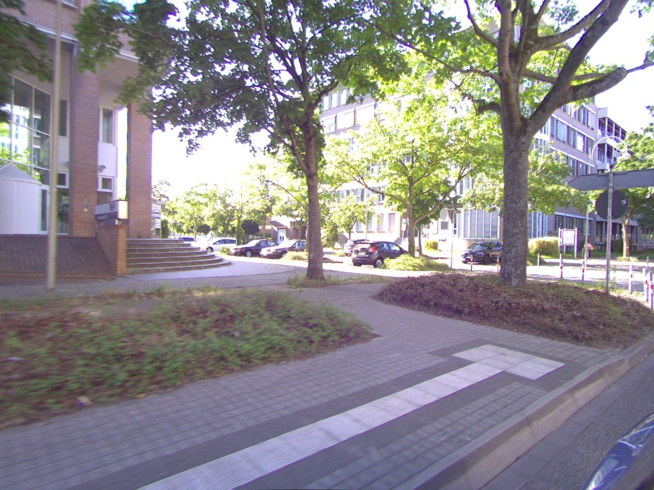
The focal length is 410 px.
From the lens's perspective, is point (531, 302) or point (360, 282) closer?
point (531, 302)

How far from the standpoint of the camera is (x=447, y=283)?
7932 mm

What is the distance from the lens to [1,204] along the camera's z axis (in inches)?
610

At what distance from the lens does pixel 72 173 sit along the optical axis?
1382cm

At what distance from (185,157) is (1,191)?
31.8 feet

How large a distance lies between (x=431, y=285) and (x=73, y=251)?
1051 cm

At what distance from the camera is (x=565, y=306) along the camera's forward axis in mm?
7200

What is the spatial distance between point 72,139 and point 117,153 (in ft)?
29.8

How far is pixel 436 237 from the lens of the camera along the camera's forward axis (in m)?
44.9

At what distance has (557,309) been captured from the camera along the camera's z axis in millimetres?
6874

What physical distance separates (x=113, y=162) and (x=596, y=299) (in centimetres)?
2130

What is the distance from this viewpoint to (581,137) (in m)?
53.8

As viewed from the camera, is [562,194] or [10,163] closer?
[10,163]

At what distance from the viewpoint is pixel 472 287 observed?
7998 mm

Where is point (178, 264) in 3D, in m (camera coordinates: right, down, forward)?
(-5.11, 0.64, 13.74)

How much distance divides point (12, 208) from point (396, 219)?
138 ft

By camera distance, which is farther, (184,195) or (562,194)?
(184,195)

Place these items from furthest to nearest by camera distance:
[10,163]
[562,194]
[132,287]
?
[562,194], [10,163], [132,287]

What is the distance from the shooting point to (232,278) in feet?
37.4

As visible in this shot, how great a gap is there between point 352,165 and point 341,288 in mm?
10766

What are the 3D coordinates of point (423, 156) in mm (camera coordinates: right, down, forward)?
(4787, -4268, 20425)

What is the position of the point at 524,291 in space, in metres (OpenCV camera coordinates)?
(3.64, 0.83, 7.71)

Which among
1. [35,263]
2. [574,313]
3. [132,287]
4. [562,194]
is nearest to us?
[574,313]
